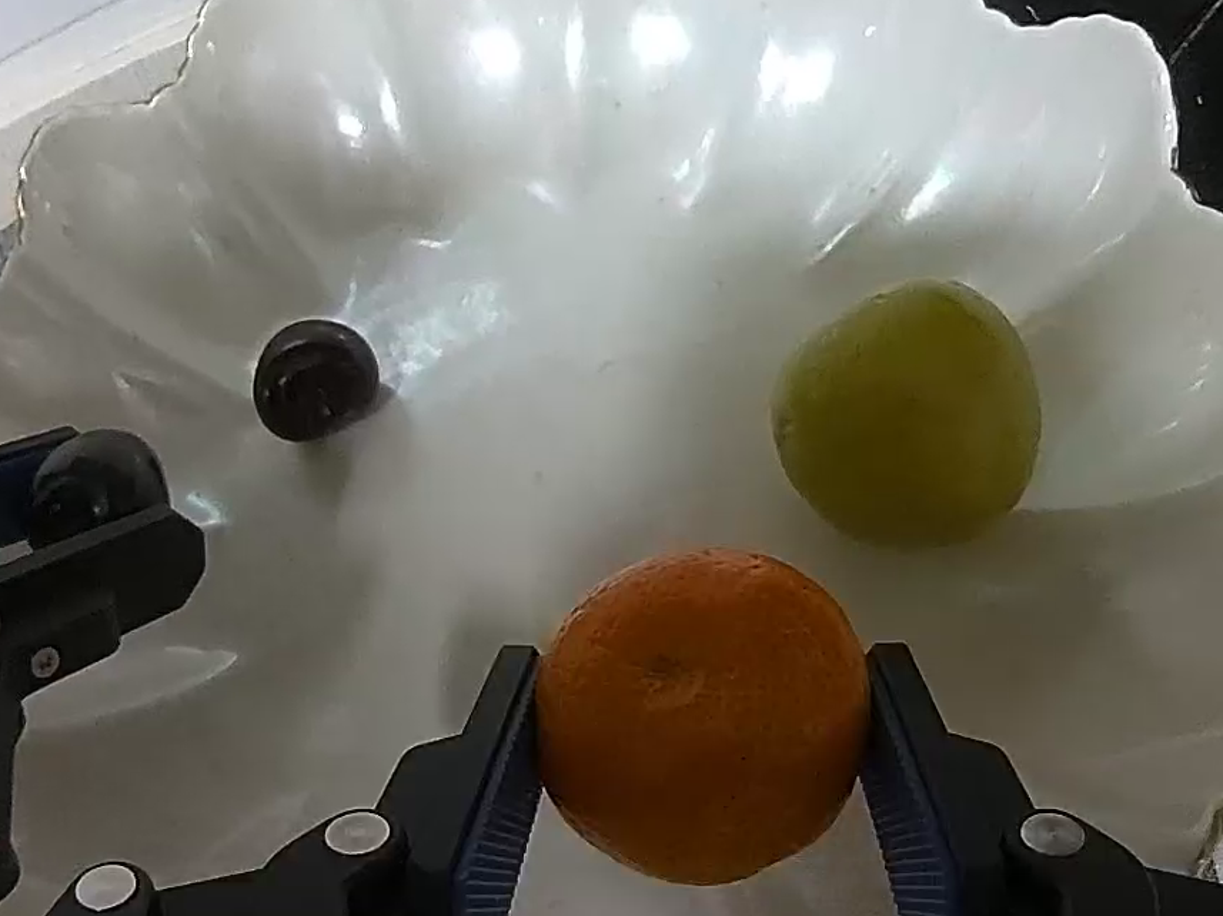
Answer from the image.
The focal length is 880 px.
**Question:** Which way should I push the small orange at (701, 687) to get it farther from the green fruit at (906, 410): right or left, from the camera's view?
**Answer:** Left

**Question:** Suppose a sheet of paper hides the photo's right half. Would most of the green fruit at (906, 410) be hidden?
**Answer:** Yes

